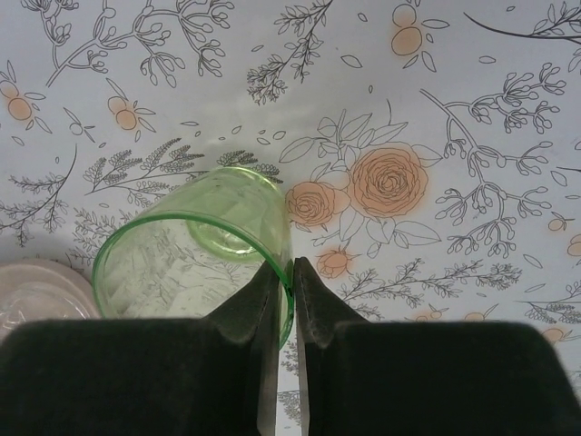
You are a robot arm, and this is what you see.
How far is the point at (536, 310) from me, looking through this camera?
20.6 centimetres
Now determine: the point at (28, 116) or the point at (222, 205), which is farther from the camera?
The point at (28, 116)
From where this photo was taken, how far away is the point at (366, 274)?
20.7 centimetres
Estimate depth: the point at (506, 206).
18.0 centimetres
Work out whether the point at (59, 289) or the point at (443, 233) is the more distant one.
The point at (59, 289)
